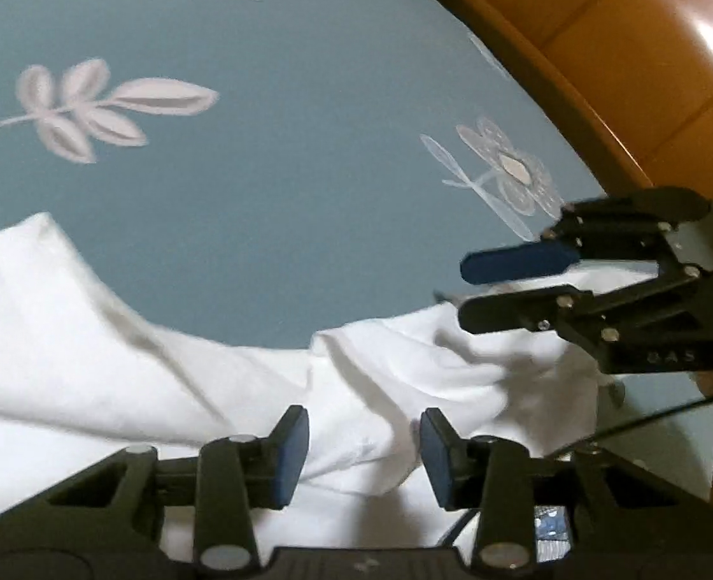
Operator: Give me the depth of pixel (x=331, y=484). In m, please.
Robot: 0.165 m
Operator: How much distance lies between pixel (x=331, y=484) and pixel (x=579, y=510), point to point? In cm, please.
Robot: 10.8 cm
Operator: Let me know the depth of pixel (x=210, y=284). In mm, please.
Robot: 187 mm
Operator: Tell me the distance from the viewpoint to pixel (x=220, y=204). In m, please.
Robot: 0.214 m
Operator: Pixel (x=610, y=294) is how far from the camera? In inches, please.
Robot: 6.8 in
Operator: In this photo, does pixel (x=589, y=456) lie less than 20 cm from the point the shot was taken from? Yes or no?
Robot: yes
